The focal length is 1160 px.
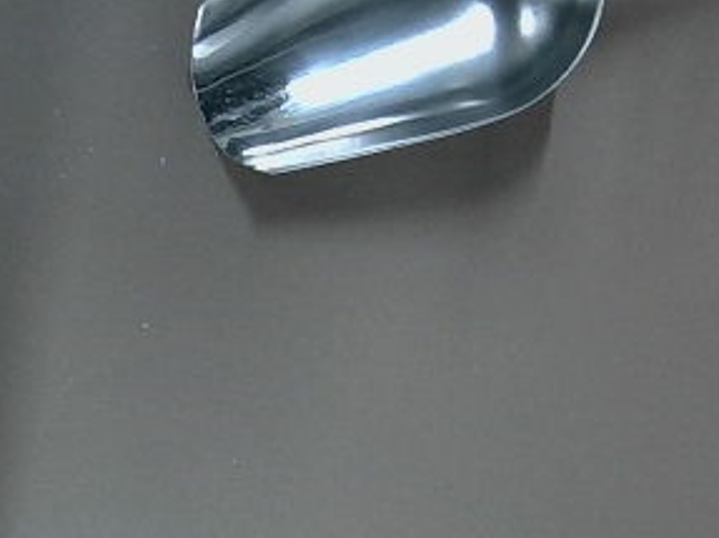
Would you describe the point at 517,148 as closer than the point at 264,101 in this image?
No

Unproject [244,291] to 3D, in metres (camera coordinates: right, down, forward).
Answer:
(-0.044, 0.008, 0.441)

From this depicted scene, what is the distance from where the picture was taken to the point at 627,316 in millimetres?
462

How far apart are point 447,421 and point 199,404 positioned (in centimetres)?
9.5

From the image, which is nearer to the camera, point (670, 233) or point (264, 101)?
point (264, 101)

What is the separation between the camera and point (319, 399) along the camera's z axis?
1.445ft

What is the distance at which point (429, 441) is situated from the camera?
44.5 cm

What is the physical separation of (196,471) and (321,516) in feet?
0.17

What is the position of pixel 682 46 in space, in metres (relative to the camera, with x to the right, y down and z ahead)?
(0.123, -0.084, 0.477)

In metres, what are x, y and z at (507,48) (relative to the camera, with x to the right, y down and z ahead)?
(0.052, -0.079, 0.439)

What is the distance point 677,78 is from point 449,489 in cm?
18.1

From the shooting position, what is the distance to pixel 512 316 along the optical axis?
0.46 metres

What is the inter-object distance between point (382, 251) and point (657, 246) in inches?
4.19

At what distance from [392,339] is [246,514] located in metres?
0.09

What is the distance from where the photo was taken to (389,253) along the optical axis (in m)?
0.45

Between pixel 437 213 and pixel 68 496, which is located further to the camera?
pixel 437 213

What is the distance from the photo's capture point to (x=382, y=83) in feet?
1.43

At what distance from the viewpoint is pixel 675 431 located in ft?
1.51

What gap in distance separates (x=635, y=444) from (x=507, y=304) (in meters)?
0.07

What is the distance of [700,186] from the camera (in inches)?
18.57

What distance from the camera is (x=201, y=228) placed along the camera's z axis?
441 mm
